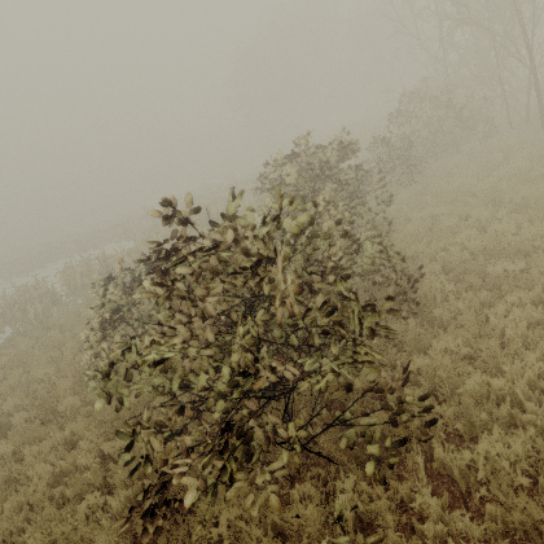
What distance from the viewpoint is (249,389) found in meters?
4.78

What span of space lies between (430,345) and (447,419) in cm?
164

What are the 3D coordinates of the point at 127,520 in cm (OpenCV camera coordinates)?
(-141, 238, 397)

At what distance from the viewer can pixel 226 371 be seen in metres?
3.84

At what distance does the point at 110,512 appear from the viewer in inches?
223

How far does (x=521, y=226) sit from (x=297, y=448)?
809 cm

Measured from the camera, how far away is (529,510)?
3.81 m

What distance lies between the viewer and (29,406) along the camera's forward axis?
976 cm

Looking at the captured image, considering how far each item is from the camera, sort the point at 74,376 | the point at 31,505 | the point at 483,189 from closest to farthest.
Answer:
the point at 31,505 < the point at 74,376 < the point at 483,189

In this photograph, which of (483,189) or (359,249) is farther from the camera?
(483,189)

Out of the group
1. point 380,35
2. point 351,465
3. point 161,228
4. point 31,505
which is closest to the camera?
point 351,465

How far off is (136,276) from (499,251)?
7.74 m

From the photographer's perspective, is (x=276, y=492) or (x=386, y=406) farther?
(x=276, y=492)

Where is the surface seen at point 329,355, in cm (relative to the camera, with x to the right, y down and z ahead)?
(57, 86, 443)

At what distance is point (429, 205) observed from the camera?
1277 cm

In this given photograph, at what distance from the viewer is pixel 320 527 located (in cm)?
442

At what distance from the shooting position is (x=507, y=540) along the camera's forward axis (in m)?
4.15

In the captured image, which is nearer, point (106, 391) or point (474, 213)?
point (106, 391)

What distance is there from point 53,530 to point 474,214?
1029cm

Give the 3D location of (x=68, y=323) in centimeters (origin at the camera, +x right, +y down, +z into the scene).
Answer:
(-739, 182, 1436)
